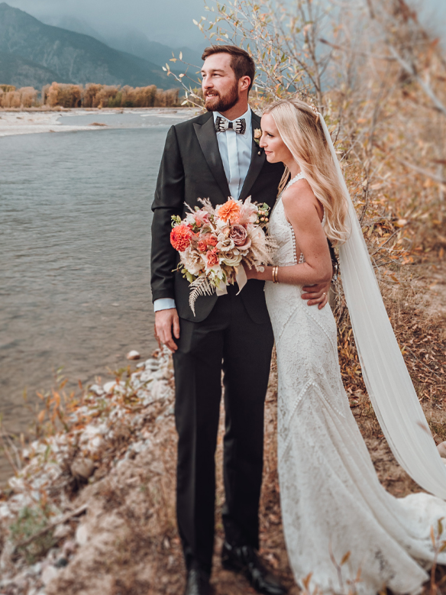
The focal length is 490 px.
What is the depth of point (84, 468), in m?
3.287
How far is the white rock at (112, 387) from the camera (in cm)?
441.8
